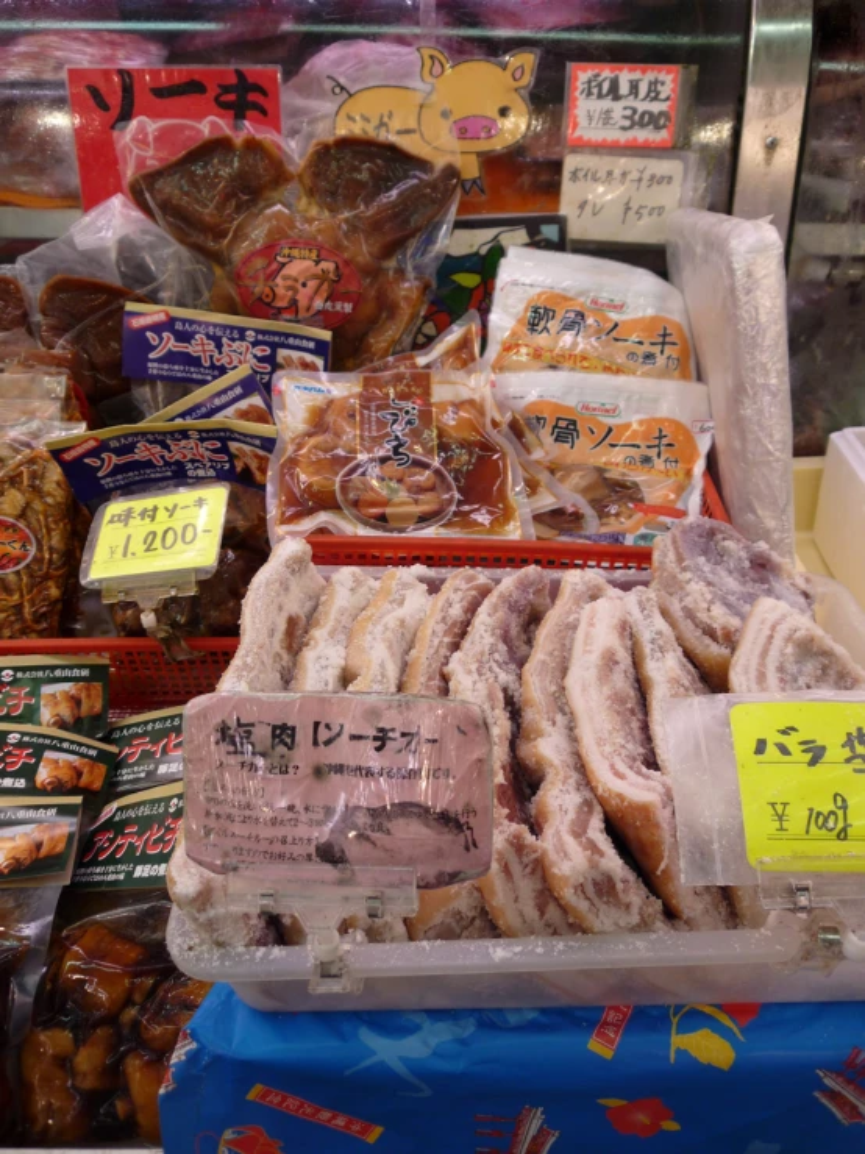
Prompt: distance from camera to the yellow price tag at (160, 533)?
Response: The yellow price tag at (160, 533) sits about 0.837 metres away.

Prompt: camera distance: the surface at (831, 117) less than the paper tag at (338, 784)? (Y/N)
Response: N

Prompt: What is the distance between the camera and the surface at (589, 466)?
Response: Approximately 1.038 metres.

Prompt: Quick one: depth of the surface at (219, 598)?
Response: About 0.886 metres.

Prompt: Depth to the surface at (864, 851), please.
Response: 0.563 metres, roughly.

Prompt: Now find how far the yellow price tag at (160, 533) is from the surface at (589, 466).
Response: 0.395 metres

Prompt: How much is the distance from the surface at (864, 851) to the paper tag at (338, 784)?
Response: Just about 0.255 metres.

